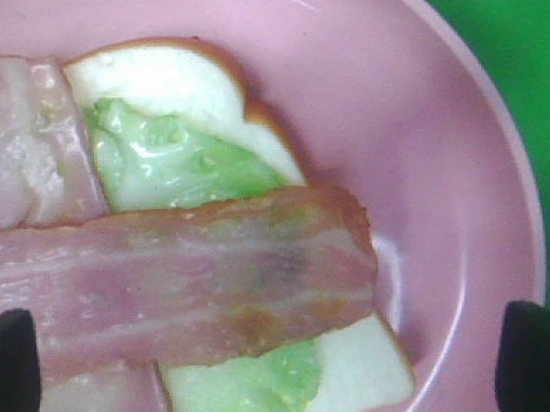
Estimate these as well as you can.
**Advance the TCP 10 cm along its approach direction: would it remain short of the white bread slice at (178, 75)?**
No.

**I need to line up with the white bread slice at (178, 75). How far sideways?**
About 0.021 m to the left.

